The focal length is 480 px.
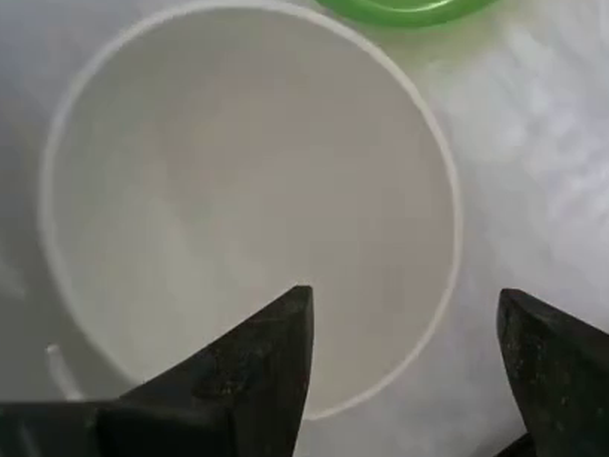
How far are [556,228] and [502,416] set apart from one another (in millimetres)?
99

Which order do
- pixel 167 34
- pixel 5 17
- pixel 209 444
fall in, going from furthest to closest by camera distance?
pixel 5 17, pixel 167 34, pixel 209 444

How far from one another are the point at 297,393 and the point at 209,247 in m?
0.169

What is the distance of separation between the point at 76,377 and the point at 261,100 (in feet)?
0.607

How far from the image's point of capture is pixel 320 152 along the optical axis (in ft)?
0.767

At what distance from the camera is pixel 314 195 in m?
0.238

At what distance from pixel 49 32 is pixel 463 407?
281 mm

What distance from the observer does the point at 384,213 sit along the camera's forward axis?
232mm

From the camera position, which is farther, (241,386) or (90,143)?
(90,143)

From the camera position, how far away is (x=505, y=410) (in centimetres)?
23.4

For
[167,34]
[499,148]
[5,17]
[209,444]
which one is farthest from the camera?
[5,17]

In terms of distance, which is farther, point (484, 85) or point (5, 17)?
point (5, 17)

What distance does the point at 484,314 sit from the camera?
0.229 m

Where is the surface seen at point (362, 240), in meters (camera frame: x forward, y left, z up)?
(0.236, -0.029, -0.006)

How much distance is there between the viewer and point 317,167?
23.5cm

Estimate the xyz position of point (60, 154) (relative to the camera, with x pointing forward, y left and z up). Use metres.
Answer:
(0.186, 0.088, 0.027)

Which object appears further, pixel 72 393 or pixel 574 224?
pixel 72 393

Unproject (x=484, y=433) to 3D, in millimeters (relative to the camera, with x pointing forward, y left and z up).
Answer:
(238, -93, -106)

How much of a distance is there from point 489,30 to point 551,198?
0.083 meters

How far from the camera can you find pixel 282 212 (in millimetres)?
243

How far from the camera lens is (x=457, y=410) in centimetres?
23.9

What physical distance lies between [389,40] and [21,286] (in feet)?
0.768

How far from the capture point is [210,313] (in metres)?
0.257
